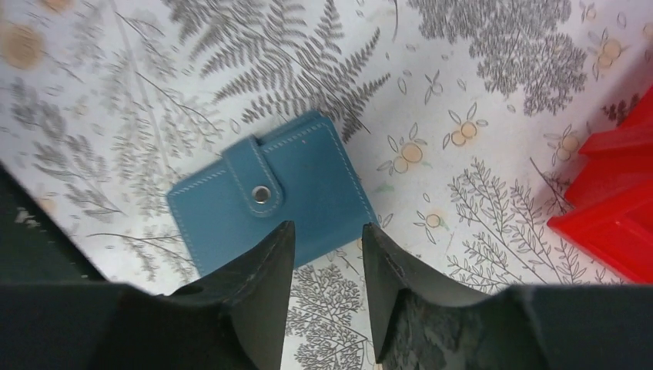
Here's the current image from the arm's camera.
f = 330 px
Point to a red bin, then give the depth in centimeters. Write "N/A" for anything that's not in the picture. (616, 208), 14.7 centimetres
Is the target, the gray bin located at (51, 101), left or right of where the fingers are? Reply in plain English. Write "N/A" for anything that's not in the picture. N/A
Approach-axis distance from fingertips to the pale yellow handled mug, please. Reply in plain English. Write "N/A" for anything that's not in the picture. N/A
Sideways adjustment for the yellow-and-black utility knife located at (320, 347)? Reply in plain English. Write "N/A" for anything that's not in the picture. N/A
